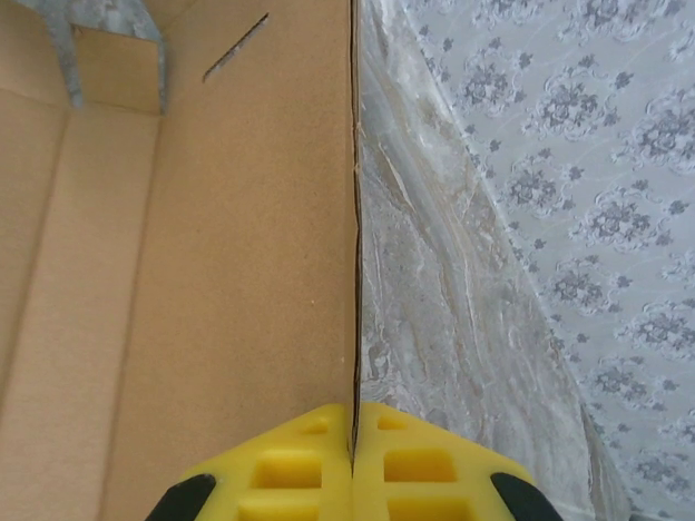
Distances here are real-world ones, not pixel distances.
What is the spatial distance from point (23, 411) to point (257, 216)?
0.531 ft

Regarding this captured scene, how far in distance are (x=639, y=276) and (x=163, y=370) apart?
16.41 inches

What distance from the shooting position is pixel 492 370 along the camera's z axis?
410mm

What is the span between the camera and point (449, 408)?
1.216 ft

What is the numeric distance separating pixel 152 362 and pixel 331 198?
136 millimetres

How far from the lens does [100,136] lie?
261mm

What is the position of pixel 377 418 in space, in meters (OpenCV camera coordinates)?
(0.006, 0.030, 0.083)

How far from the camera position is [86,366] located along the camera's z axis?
0.23 m

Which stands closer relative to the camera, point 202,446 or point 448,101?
point 202,446

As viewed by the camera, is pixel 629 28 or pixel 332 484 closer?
pixel 332 484

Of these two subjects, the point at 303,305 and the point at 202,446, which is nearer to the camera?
the point at 303,305

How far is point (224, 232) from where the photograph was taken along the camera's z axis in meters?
0.19

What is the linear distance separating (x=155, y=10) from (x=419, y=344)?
0.32m

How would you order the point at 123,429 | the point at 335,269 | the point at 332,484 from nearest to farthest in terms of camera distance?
the point at 332,484 < the point at 335,269 < the point at 123,429

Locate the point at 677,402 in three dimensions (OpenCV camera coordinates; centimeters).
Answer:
(32.8, 14.1, 42.8)

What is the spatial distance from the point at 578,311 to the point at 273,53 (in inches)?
16.61

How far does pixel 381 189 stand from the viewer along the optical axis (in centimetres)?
37.9

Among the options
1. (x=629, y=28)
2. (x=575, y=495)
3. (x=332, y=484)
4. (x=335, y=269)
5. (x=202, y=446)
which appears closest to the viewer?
(x=332, y=484)

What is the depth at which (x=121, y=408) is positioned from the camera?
226mm

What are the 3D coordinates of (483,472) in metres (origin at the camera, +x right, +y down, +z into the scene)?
(0.020, 0.031, 0.063)

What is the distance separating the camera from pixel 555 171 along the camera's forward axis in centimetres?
42.4

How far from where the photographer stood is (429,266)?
15.43 inches

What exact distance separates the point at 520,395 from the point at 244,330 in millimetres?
352
